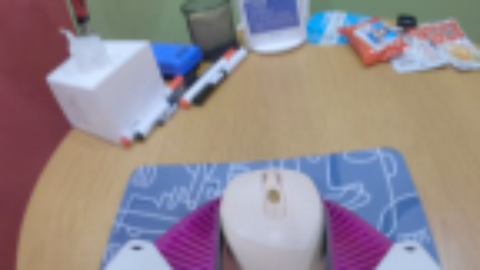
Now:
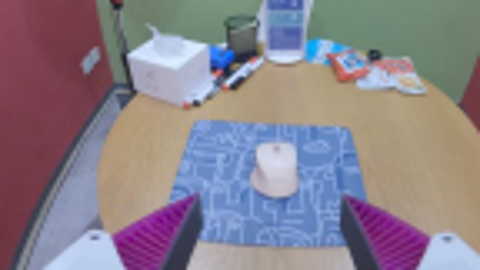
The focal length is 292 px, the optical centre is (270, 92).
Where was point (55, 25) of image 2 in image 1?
[25, 55]
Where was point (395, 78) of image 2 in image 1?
[444, 50]
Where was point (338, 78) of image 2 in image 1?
[362, 61]
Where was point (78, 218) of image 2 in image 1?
hidden
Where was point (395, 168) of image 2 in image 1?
out of view
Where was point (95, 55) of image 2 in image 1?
hidden
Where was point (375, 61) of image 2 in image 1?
[410, 30]
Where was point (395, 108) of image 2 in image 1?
[458, 96]
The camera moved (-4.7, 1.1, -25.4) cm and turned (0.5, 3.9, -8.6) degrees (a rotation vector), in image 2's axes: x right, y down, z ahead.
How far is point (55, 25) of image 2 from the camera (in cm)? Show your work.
In image 1: (25, 55)
Lens distortion: too large to triangulate
Estimated depth ≈ 110.0 cm
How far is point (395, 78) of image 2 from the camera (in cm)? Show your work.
In image 1: (444, 50)
Lens distortion: too large to triangulate
Estimated depth ≈ 70.9 cm
